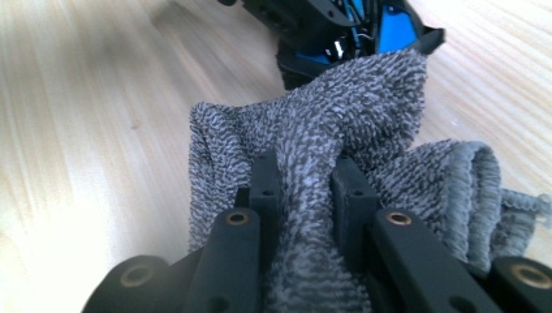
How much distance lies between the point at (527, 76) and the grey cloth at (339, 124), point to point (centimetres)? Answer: 11.7 centimeters
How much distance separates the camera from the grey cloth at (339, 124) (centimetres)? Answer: 8.4 centimeters
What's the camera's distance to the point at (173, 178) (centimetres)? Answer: 13.9 centimeters
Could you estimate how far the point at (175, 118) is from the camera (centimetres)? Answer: 15.6 centimeters
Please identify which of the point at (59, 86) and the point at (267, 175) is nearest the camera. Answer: the point at (267, 175)
